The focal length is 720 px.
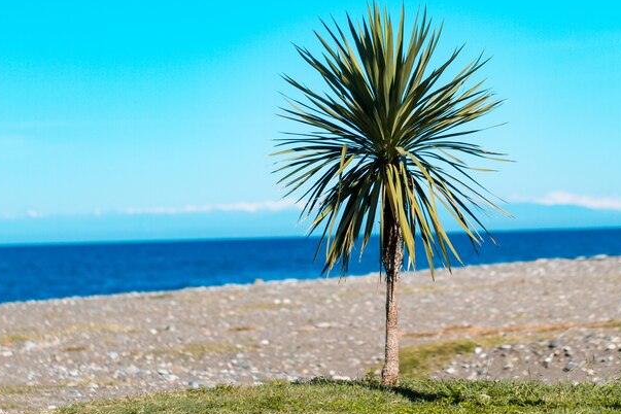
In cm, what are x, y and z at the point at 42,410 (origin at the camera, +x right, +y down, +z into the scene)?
(-483, 367, 1308)

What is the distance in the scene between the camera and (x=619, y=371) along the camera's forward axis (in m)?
15.1

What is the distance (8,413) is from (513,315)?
57.1 feet

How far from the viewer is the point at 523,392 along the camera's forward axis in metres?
12.2

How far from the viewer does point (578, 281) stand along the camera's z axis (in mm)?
33513

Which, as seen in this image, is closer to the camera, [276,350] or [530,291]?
[276,350]

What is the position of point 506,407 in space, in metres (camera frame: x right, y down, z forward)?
(3.07, 3.15, 11.35)

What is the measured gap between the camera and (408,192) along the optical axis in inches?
491

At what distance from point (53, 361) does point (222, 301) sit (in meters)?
13.2

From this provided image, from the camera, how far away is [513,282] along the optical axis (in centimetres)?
3537

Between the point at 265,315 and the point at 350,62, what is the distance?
1675 centimetres

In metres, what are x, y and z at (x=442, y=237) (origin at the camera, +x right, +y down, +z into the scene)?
(2.25, 0.52, 12.30)

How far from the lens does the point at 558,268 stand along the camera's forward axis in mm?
42160

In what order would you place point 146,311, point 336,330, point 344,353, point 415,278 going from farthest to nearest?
point 415,278 → point 146,311 → point 336,330 → point 344,353

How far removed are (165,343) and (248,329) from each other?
11.9 feet

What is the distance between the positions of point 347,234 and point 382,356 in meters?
8.05

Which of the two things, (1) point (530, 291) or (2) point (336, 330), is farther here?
(1) point (530, 291)

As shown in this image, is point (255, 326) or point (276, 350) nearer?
point (276, 350)

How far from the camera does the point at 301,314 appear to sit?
92.0 ft

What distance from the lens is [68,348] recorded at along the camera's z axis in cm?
2171

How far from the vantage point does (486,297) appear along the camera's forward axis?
30.7 meters

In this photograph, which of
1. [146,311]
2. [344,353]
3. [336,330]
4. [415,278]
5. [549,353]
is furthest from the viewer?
[415,278]

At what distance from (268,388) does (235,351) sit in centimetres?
767
